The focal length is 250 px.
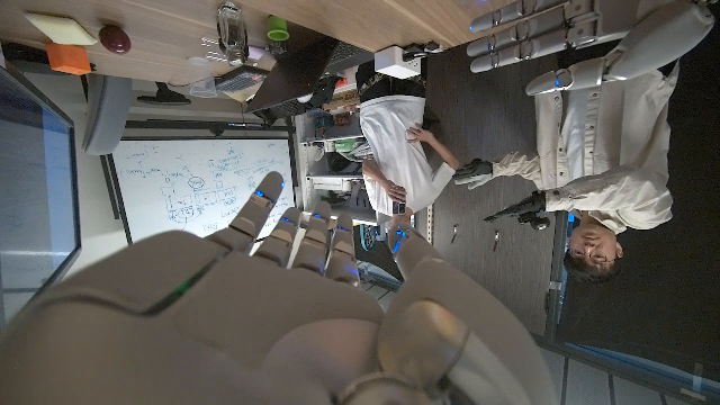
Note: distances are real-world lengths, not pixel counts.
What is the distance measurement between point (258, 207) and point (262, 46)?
73.8 centimetres

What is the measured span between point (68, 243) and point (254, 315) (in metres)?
1.012

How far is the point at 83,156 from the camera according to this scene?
1.427m

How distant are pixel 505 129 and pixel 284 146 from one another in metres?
1.667

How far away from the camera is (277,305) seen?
0.064 meters

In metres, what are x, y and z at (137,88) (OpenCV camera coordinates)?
(-1.221, -0.626, 1.403)

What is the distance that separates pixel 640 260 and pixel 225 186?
250.3 centimetres

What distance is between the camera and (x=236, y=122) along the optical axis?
186.0 cm

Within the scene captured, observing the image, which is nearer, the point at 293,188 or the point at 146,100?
the point at 146,100

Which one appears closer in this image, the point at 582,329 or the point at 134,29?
the point at 134,29

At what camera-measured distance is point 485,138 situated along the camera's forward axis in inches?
66.57

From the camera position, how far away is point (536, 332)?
1.797m

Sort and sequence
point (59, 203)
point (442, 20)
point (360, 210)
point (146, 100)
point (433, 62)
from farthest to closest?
1. point (360, 210)
2. point (433, 62)
3. point (146, 100)
4. point (59, 203)
5. point (442, 20)

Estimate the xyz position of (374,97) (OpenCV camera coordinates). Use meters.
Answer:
(0.129, -0.693, 1.676)

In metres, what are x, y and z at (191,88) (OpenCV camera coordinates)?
(-0.500, -0.341, 0.765)

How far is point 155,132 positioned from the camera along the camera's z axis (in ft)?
5.003

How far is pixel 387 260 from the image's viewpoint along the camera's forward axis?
2219mm

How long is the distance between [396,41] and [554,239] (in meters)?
1.652

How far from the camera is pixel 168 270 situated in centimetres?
6.2

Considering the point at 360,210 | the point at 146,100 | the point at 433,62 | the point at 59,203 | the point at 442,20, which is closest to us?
the point at 442,20

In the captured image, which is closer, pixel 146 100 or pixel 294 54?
pixel 294 54

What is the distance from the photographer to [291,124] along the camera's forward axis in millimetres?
2243

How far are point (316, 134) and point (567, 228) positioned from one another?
2.033 metres
